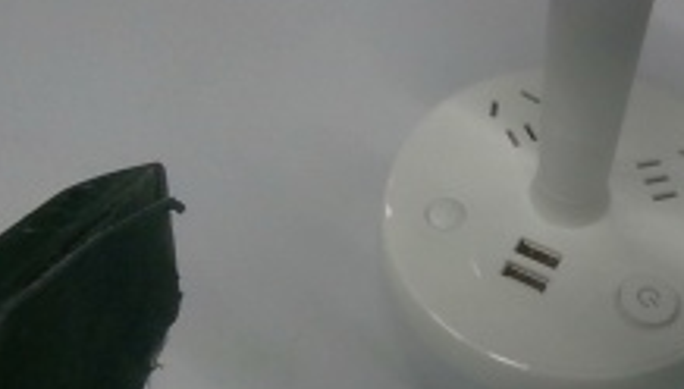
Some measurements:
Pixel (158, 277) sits 0.085 meters from the camera.
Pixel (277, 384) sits 0.214 meters from the camera.
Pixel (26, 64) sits 0.324 meters from the camera.
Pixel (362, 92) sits 0.282 meters from the camera.
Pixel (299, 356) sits 0.218 meters from the camera.
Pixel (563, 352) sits 0.173 meters from the camera.
